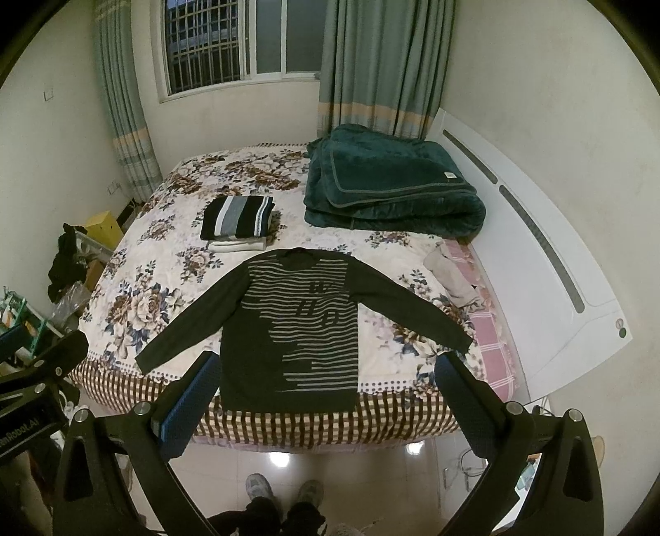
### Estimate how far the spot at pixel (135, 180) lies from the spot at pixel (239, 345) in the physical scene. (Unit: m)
2.08 m

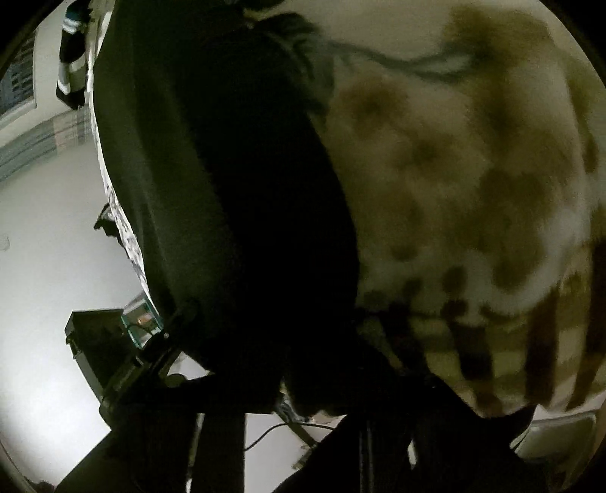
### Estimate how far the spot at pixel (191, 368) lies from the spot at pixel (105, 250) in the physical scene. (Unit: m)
1.17 m

